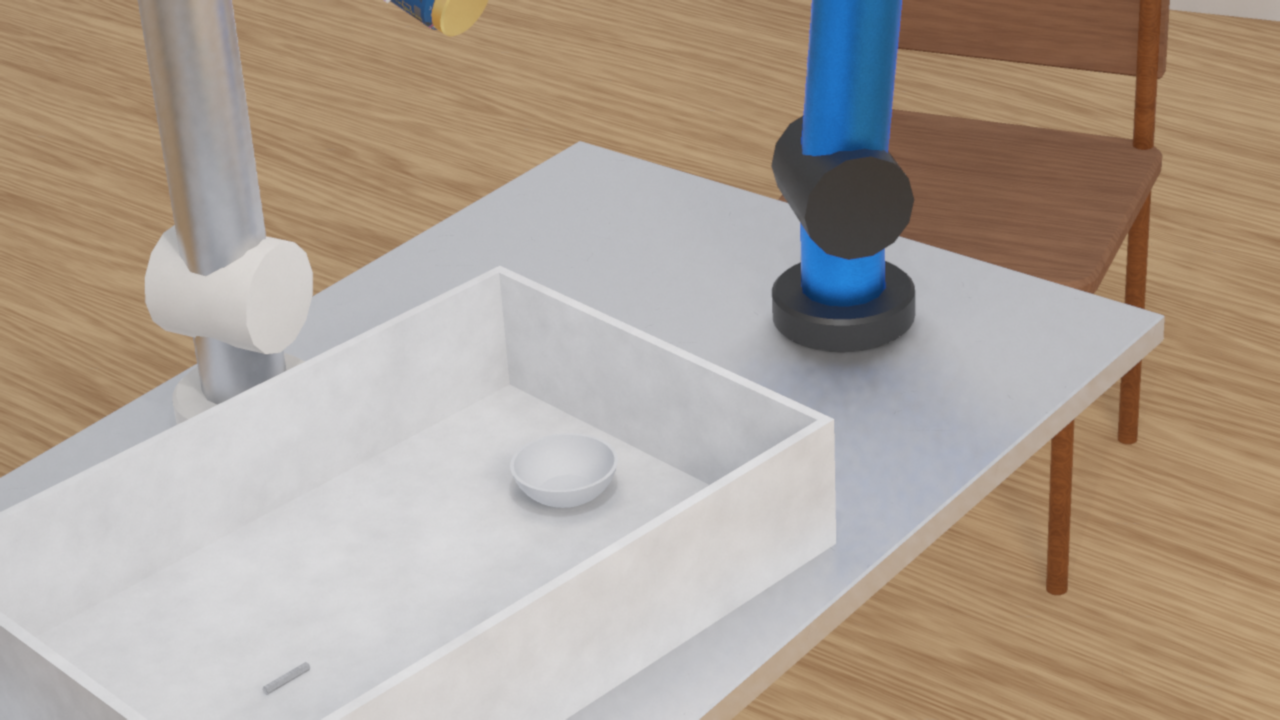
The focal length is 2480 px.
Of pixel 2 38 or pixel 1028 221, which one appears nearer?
pixel 1028 221

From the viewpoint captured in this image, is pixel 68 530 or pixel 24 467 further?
pixel 24 467

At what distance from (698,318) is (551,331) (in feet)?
0.723

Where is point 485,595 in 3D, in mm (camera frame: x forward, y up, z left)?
(1994, -189, 124)

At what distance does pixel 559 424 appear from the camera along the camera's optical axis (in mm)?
2211

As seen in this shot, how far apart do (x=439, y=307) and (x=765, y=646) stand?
461 mm

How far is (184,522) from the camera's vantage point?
6.726 feet

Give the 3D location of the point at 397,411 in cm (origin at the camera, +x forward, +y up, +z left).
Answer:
(218.4, -4.5, 21.3)

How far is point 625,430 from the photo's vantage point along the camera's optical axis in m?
2.172

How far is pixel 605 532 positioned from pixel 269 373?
1.170 feet

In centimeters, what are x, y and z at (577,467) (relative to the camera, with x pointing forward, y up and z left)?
(213.4, -9.2, 5.4)

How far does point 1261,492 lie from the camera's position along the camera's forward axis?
3377 millimetres

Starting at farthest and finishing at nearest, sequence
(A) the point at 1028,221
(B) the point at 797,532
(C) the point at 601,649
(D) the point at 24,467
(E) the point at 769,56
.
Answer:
(E) the point at 769,56, (A) the point at 1028,221, (D) the point at 24,467, (B) the point at 797,532, (C) the point at 601,649

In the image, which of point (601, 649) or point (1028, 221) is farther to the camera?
point (1028, 221)

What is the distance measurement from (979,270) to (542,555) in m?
0.613

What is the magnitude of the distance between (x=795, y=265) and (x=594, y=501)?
1.287 feet

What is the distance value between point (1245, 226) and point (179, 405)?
90.90 inches

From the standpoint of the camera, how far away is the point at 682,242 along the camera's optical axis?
2.503m

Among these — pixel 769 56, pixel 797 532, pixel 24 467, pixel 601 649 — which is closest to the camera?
pixel 601 649

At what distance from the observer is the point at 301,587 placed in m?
2.017

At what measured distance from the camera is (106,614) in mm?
2000

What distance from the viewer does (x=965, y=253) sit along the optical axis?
3046 mm

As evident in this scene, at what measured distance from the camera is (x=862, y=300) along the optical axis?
2302 mm
